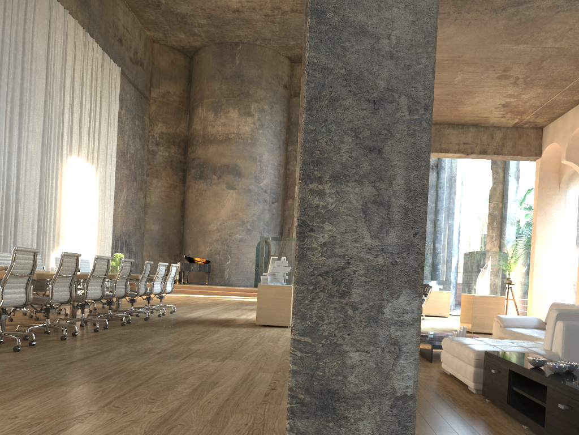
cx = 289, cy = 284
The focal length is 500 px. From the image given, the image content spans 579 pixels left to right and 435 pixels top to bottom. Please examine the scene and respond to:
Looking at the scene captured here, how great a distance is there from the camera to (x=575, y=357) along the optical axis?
12.9 ft

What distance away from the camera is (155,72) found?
76.8ft

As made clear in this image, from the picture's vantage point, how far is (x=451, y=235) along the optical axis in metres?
27.6

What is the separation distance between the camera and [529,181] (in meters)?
37.8

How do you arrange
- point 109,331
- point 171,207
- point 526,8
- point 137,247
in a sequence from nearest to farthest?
point 526,8 < point 109,331 < point 137,247 < point 171,207

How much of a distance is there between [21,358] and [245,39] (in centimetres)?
2154

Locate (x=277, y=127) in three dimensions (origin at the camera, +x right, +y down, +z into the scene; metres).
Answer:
(-0.56, -7.53, 23.85)

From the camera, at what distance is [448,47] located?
6243mm

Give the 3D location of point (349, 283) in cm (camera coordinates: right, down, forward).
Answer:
(21, 0, 172)

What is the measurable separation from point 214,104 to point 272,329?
58.6 ft

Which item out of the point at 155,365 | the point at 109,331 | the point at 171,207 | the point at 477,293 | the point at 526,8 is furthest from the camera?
the point at 477,293

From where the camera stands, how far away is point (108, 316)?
302 inches

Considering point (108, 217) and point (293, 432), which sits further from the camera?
point (108, 217)

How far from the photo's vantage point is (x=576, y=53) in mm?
6229

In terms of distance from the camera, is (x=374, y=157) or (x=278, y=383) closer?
(x=374, y=157)

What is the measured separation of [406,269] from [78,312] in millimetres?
8776

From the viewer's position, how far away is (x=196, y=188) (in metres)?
23.6

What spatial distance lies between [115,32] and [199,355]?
1835 centimetres

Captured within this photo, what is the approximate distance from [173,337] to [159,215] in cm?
1837

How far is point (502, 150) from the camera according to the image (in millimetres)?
9193

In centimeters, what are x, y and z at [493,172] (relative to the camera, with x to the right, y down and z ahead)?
(555, -305, 1353)

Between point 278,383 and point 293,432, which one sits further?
point 278,383

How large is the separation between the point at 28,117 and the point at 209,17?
34.5ft
